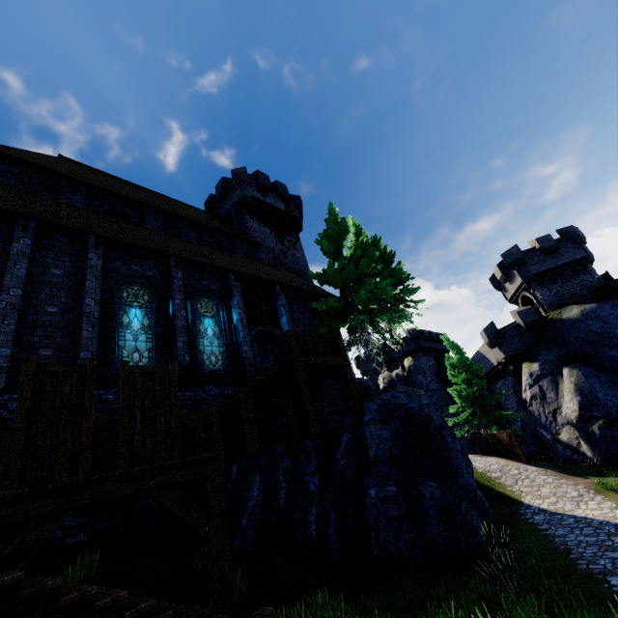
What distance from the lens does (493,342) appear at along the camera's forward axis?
94.8 ft

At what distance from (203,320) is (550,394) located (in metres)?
25.2

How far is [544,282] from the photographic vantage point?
28109 millimetres

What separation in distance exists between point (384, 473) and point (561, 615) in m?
5.62

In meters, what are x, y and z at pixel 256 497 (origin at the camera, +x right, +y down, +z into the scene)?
(-1.53, 5.50, 9.01)

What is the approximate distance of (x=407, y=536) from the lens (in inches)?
433

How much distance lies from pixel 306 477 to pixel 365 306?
9.21m

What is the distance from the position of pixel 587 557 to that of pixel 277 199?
28626mm

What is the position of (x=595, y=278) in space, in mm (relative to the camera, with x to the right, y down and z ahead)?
(25046, -2661, 27031)

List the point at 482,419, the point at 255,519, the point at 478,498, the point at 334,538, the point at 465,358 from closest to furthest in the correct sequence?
the point at 255,519 < the point at 334,538 < the point at 478,498 < the point at 482,419 < the point at 465,358

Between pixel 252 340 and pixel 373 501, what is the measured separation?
325 inches

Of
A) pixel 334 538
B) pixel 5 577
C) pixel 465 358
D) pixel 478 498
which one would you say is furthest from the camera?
pixel 465 358

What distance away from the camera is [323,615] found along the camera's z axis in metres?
7.86

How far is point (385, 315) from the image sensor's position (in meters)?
15.2

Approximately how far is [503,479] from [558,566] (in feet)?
30.8

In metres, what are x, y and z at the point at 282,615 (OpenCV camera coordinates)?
(-0.64, 7.37, 7.43)

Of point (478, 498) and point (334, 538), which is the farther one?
point (478, 498)

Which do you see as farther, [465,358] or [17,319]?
[465,358]

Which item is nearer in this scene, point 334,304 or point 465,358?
point 334,304

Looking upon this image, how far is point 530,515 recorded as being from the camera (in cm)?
1351

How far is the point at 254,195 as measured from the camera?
86.6 feet

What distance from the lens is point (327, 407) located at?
1541cm

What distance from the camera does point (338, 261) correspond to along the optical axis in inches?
664
